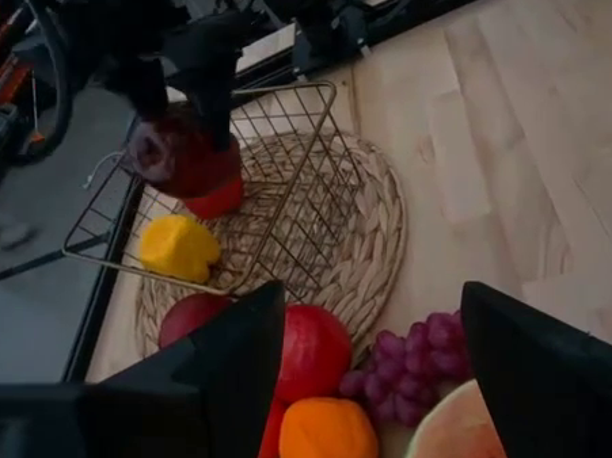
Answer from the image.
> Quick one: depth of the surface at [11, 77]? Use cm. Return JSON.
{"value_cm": 382.3}
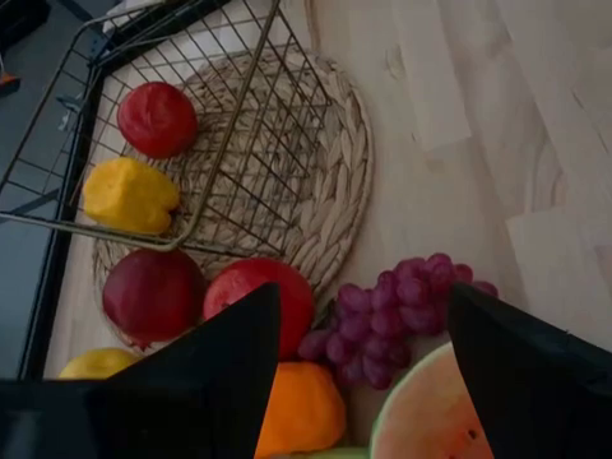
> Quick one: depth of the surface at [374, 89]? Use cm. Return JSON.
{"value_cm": 39.6}
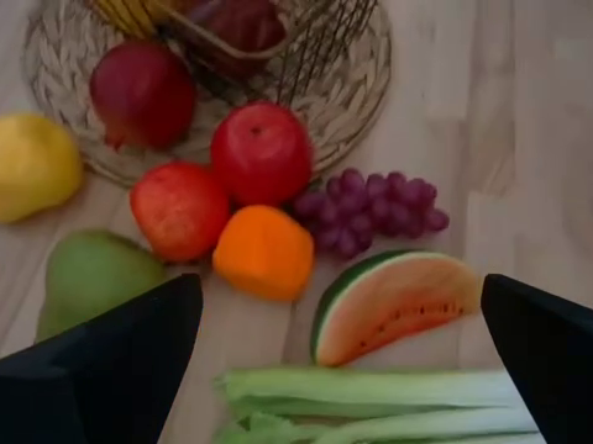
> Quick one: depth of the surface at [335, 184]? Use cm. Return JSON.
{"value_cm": 32.3}
